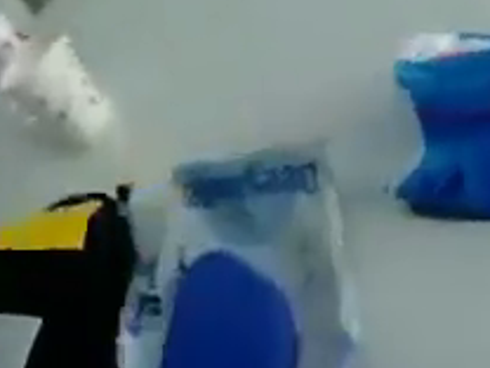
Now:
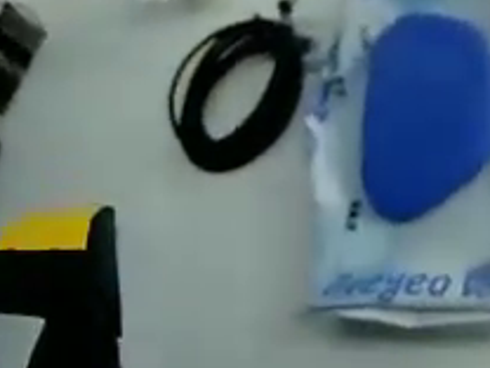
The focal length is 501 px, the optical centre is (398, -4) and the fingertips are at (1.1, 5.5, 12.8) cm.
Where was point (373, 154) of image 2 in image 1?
out of view
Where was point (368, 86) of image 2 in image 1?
[173, 315]
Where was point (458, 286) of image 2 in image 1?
out of view
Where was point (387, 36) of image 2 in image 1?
[199, 266]
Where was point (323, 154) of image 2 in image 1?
out of view
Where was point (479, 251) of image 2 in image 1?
out of view
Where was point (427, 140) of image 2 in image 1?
out of view
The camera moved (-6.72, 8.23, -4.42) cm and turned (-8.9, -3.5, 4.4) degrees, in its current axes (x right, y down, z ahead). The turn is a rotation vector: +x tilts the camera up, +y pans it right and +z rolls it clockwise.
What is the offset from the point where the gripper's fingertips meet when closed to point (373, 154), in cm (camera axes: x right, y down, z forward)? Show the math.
In image 1: out of view, so can't triangulate
Depth: about 22.3 cm
Right of the camera: about -1.1 cm
Down from the camera: about 7.3 cm
Offset = (right, down, depth) - fingertips = (-1.1, 7.3, 22.3) - (1.1, 5.5, 12.8) = (-2.2, 1.8, 9.5) cm
Is that point where the fingertips would close? no
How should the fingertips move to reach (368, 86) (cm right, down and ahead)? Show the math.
In image 1: (173, 315)
Lens distortion: too large to triangulate
Depth: about 25.2 cm
Right of the camera = (x - centre x) * depth / focal length = (368 - 398) * 25.2 / 501 = -1.5 cm
Down from the camera = (y - centre y) * depth / focal length = (86 - (-4)) * 25.2 / 501 = 4.5 cm
Offset = (right, down, depth) - fingertips = (-1.5, 4.5, 25.2) - (1.1, 5.5, 12.8) = (-2.6, -1.0, 12.4) cm
Is that point where the fingertips would close? no
